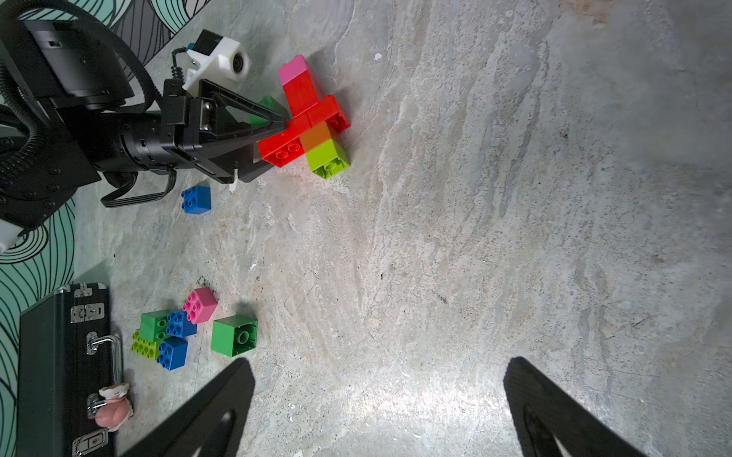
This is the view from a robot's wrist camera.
For the pink brick at (199, 307) to end up where the blue brick at (196, 197) is, the camera-frame move is 2.1 cm left, 13.7 cm up and 2.5 cm forward.
Relative to the green brick at (235, 330), the gripper is on the right.
the on-screen vertical direction for getting the green brick at (235, 330) to the blue brick at (196, 197) is up
